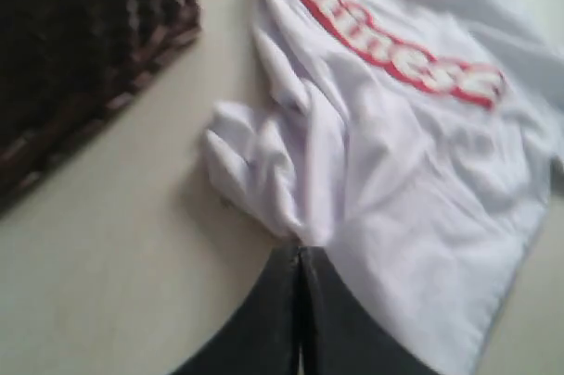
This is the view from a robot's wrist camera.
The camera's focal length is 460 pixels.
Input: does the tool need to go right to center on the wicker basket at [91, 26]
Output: No
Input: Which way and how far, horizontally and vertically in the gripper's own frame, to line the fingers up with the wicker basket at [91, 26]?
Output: Left by 13.5cm / up by 4.8cm
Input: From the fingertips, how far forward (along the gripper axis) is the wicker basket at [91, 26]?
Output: 21.1cm
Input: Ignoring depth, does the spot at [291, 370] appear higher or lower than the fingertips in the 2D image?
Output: Lower
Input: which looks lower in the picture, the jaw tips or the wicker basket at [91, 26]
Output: The jaw tips
